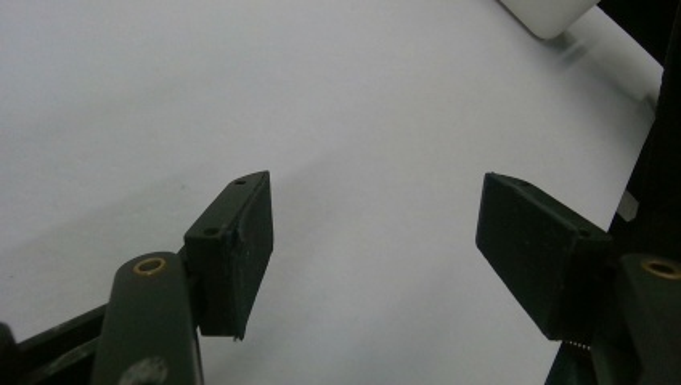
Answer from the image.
Let me know how far beyond the spot at 590,263 the spot at 550,175 sits along the viewing direction. Answer in mm. Just the number. 185
Let me know how far beyond the spot at 278,284 the spot at 447,164 sits along the viewing direction. Answer in mm. Just the number. 72
Let me know how far beyond the spot at 596,238 the spot at 280,350 sits along the viewing direction. Answer in mm. Just the number. 68
